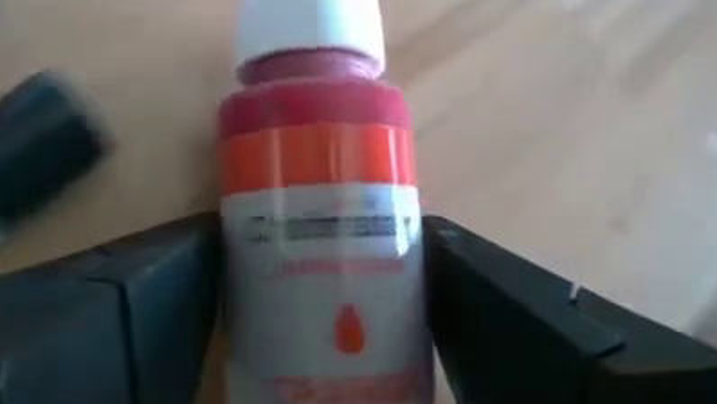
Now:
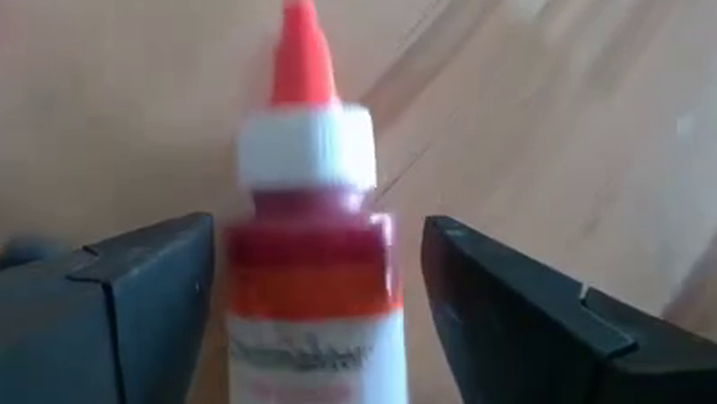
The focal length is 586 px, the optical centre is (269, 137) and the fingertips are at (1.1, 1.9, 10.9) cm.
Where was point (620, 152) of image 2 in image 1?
[650, 157]
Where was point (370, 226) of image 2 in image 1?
[387, 89]
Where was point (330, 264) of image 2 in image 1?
[345, 122]
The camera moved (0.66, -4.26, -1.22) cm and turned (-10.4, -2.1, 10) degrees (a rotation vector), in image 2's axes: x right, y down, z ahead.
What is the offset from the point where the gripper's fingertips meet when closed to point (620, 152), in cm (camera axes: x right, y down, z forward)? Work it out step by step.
Same point in image 1: (650, 157)
Lens distortion: small
Without the rotation = (650, 157) rotated by (10.4, 2.1, -10) degrees = (678, -22)
Shift in y = -22 - 152 = -174 px
Pixels from centre = -22 - 137 = -159 px
Depth = (focal length * move down - pixels from centre * move ahead) / shift = (586 * (-4.26) - (-159) * (-1.22)) / (-174) = (-2496.36 - 193.98) / (-174) = -2690.34 / (-174) = 15.5 cm
Right of the camera = (x - centre x) * depth / focal length = (620 - 269) * 15.5 / 586 = 9.3 cm
Down from the camera = (y - centre y) * depth / focal length = (152 - 137) * 15.5 / 586 = 0.4 cm
Offset = (right, down, depth) - fingertips = (9.3, 0.4, 15.5) - (1.1, 1.9, 10.9) = (8.2, -1.5, 4.6) cm
Between the fingers? no
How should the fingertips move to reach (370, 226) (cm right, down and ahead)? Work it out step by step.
Same point in image 1: (387, 89)
Lens distortion: small
Without the rotation = (387, 89) rotated by (10.4, 2.1, -10) degrees = (394, -44)
Shift in y = -44 - 226 = -270 px
Pixels from centre = -44 - 137 = -181 px
Depth = (focal length * move down - pixels from centre * move ahead) / shift = (586 * (-4.26) - (-181) * (-1.22)) / (-270) = (-2496.36 - 220.82) / (-270) = -2717.18 / (-270) = 10.1 cm
Right of the camera = (x - centre x) * depth / focal length = (370 - 269) * 10.1 / 586 = 1.7 cm
Down from the camera = (y - centre y) * depth / focal length = (226 - 137) * 10.1 / 586 = 1.5 cm
Offset = (right, down, depth) - fingertips = (1.7, 1.5, 10.1) - (1.1, 1.9, 10.9) = (0.6, -0.4, -0.8) cm
Between the fingers? yes
